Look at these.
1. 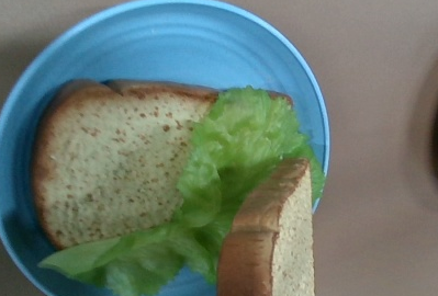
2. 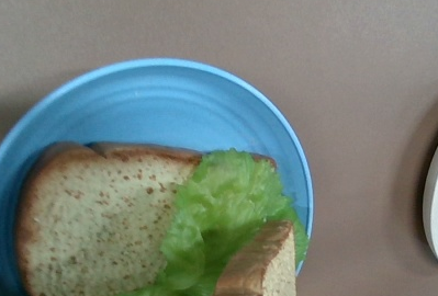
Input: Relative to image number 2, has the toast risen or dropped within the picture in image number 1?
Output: risen
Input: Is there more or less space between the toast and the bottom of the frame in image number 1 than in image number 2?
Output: more
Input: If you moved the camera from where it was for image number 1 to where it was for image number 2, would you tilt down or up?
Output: up
